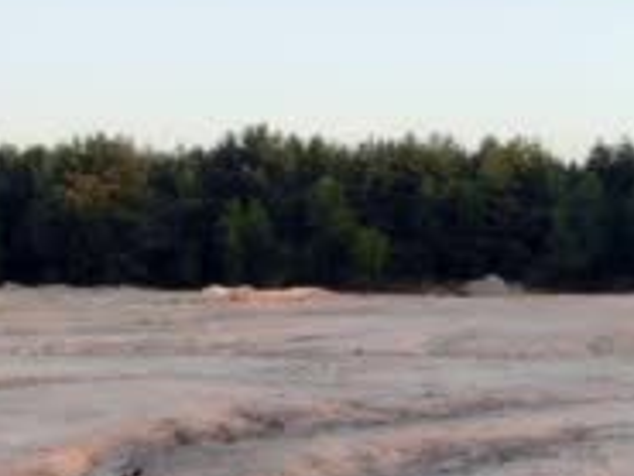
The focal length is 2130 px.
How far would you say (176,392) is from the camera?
16.5 metres

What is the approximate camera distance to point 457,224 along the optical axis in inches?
1786

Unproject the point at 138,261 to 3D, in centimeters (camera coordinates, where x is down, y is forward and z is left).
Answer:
(53, 4734, 396)

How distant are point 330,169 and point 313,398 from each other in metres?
31.2

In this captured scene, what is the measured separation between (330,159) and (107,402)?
31.8 m

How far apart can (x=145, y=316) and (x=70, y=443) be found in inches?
659

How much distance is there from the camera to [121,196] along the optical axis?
48.0 meters

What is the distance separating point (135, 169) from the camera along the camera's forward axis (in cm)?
4882

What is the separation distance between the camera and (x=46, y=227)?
48.2m

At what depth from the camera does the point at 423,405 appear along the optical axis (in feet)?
52.2

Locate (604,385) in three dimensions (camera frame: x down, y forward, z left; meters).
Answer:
(1.20, 17.48, -2.33)

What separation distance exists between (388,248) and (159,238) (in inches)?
210

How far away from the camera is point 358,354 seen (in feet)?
69.5

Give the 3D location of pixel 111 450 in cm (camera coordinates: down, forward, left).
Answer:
(139, 1389, 134)

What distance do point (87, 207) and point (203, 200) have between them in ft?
8.59

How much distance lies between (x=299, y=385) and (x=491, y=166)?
95.4 feet

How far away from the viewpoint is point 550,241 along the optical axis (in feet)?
146

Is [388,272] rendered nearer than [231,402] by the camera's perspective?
No

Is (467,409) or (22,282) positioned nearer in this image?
(467,409)

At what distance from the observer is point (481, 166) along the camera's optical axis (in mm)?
46549
